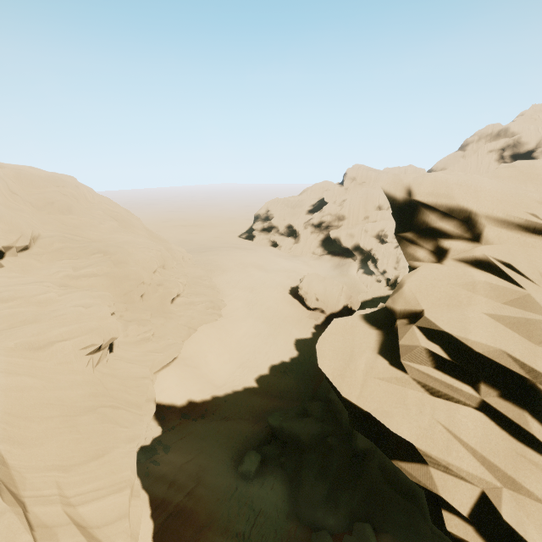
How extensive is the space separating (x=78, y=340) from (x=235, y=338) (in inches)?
877

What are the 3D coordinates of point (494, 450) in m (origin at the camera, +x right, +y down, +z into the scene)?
(3.16, 2.54, 3.82)

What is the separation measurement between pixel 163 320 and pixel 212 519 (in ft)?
56.9

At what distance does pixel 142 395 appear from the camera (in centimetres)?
1833

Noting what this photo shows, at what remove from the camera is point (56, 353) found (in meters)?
14.1

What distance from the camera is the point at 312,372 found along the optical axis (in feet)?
107

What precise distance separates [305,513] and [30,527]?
45.3ft

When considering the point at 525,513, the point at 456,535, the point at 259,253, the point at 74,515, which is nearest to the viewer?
the point at 525,513

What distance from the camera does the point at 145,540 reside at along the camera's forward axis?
516 inches

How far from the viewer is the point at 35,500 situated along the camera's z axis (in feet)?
27.5

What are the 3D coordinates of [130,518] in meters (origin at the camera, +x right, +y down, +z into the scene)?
(-5.75, 10.17, 11.12)

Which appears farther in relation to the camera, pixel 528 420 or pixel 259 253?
pixel 259 253

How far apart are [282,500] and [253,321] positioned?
977 inches

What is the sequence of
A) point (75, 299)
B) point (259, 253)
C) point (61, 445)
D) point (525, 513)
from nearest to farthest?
1. point (525, 513)
2. point (61, 445)
3. point (75, 299)
4. point (259, 253)

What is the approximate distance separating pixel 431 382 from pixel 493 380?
0.84 metres

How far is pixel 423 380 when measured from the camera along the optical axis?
467cm

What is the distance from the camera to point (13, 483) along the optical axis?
27.5ft

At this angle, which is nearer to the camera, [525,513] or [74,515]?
[525,513]

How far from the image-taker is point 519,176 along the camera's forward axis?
22.5ft

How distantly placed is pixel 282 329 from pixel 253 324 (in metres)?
4.31

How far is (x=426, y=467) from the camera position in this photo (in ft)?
13.7

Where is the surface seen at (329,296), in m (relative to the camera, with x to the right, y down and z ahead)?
(9.84, 4.38, 45.97)

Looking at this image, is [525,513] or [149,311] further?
[149,311]
